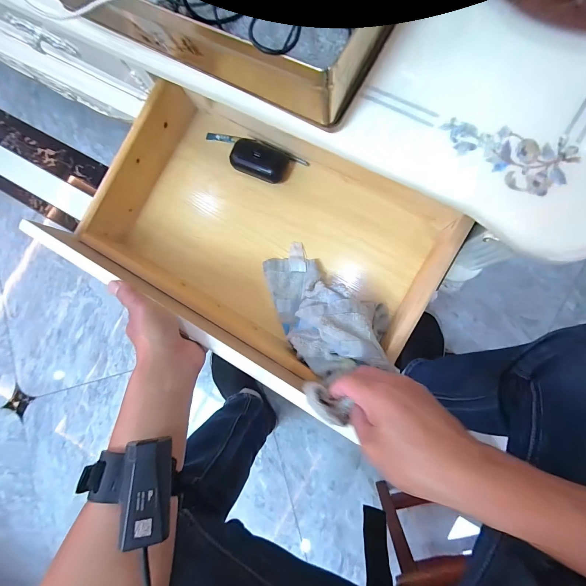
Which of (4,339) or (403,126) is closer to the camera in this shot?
(403,126)

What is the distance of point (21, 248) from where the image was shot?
0.91 m

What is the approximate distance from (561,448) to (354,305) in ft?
0.79

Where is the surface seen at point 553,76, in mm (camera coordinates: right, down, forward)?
(233, -194, 262)

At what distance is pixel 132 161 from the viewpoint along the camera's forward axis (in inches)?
16.97

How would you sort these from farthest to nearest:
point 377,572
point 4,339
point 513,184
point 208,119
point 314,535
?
1. point 4,339
2. point 314,535
3. point 208,119
4. point 377,572
5. point 513,184

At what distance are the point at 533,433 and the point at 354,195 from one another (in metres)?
0.36

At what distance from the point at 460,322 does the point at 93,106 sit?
3.425ft

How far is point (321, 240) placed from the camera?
46.0 cm

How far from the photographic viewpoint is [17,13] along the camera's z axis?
473 mm

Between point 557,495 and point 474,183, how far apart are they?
246 millimetres

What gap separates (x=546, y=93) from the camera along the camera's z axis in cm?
26.4

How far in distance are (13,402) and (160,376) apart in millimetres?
881

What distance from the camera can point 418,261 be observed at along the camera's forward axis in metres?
0.43

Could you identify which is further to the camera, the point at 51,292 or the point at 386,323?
the point at 51,292

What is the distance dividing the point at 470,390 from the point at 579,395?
0.16 meters

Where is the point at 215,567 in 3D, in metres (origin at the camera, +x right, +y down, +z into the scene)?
(-0.076, 0.272, 0.291)

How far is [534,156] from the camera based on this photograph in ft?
0.86

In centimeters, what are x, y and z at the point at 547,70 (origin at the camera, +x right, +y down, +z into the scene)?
(22.7, -19.9, 26.3)

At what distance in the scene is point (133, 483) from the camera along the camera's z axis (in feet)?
0.69

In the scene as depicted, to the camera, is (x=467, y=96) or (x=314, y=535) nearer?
(x=467, y=96)

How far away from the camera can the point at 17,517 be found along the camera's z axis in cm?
78.6

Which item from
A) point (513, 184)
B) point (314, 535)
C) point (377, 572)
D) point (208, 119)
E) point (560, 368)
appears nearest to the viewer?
point (513, 184)
